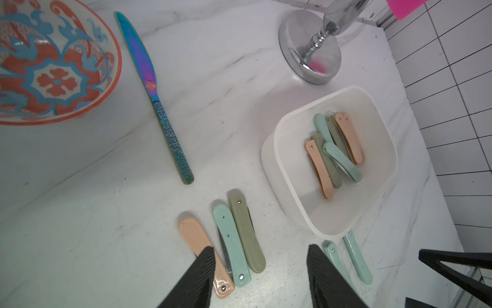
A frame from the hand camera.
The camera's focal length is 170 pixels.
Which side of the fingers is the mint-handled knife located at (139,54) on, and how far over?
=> Left by 14.5 cm
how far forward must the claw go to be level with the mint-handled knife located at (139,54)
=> 18.5 cm
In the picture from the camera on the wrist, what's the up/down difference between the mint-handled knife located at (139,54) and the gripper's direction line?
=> Up by 9.6 cm
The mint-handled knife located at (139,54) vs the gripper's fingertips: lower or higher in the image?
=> Higher
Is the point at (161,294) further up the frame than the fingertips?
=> No
